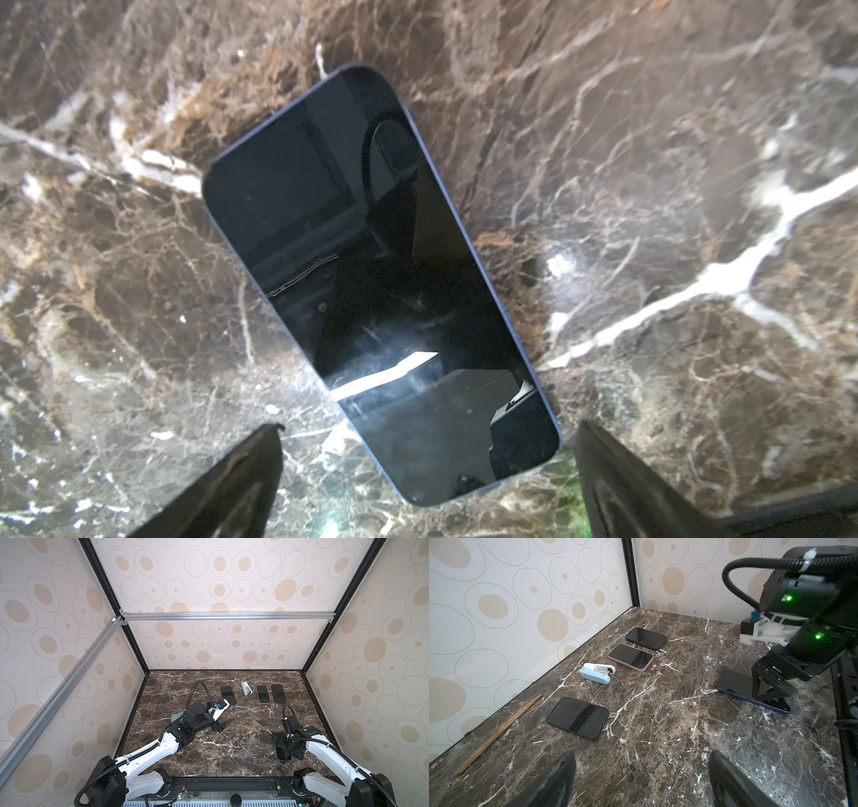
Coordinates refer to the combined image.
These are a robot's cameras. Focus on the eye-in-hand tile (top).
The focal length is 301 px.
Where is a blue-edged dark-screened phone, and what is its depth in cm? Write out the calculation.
Location: (371, 280)
Opposite edges: (276, 115), (513, 474)
Span in pixels = √((513 - 276)² + (474 - 115)²) = 430 px
Physical span ≈ 14.7 cm
Depth = focal length · physical span / span in pixels = 301 · 14.7 / 430 = 10.3 cm
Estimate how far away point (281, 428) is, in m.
0.131
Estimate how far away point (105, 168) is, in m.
0.102
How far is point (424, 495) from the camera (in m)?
0.126
